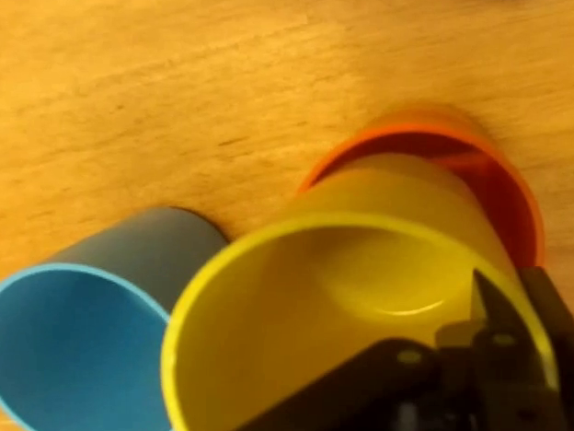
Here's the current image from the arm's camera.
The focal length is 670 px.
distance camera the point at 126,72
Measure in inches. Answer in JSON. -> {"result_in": 11.4}
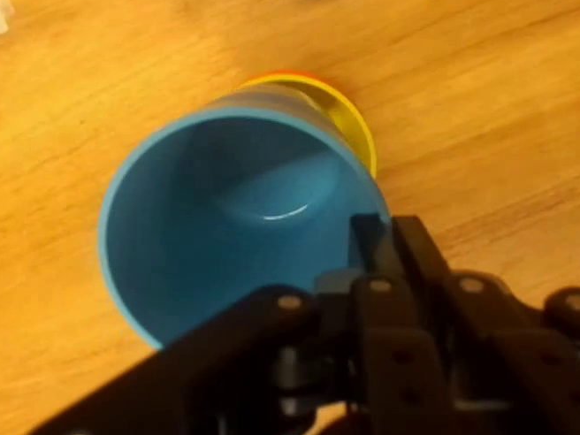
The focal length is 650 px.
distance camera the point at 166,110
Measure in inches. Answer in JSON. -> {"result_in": 14.9}
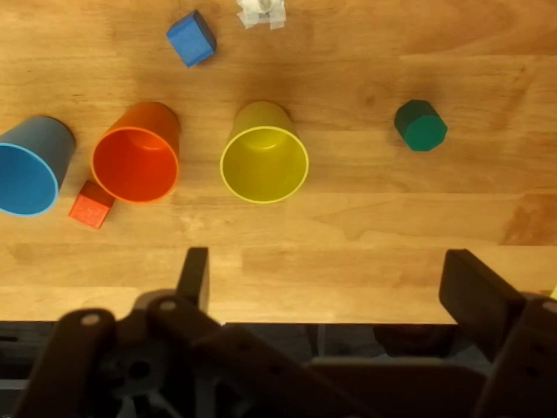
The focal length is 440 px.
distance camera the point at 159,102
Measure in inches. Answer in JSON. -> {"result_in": 16.9}
